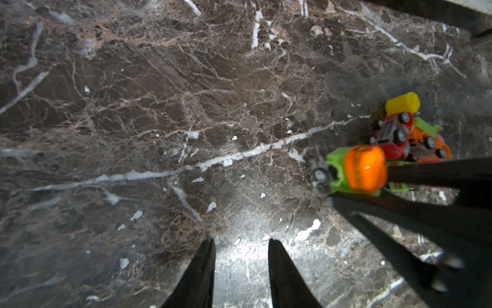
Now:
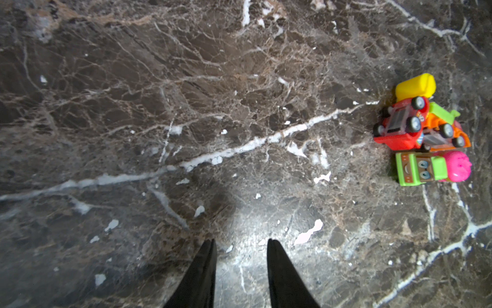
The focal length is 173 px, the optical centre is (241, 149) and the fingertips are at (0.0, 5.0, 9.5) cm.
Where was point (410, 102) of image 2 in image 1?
[397, 117]
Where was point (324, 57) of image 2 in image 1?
[322, 75]
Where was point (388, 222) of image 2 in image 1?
[381, 225]
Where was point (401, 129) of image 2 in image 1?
[389, 140]
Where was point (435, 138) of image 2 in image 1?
[421, 149]
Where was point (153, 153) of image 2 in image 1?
[174, 154]
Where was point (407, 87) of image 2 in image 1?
[395, 103]
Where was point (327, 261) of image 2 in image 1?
[324, 258]
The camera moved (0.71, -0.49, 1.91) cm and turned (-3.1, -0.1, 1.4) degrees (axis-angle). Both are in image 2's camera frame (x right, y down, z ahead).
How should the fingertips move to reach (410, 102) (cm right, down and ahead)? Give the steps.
In image 1: (397, 117)
Lens distortion: small
Corrected for the turn = (397, 117) rotated by (3.1, 0.1, -1.4) degrees = (399, 103)
Disparity in x = 399 - 410 = -11 px
Pixels from centre = 399 - 241 = 158 px
Depth = (focal length · move right - pixels from centre · move ahead) / disparity = (173 · 0.71 - 158 · 1.91) / (-11) = (122.83 - 301.78) / (-11) = -178.95 / (-11) = 16.3 cm
Right of the camera ≈ 16.0 cm
Down from the camera ≈ -4.1 cm
From the fingertips = (right, down, depth) - fingertips = (16.0, -4.1, 16.3) - (0.0, 5.0, 9.5) = (16.0, -9.1, 6.8) cm
Between the fingers? no
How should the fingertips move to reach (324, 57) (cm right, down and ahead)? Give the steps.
In image 1: (322, 75)
Lens distortion: small
Corrected for the turn = (322, 75) rotated by (3.1, 0.1, -1.4) degrees = (322, 62)
Disparity in y = 62 - 57 = 5 px, too small to triangulate
Depth ≈ 16.1 cm
Right of the camera ≈ 7.7 cm
Down from the camera ≈ -8.0 cm
From the fingertips = (right, down, depth) - fingertips = (7.7, -8.0, 16.1) - (0.0, 5.0, 9.5) = (7.7, -13.0, 6.6) cm
Between the fingers? no
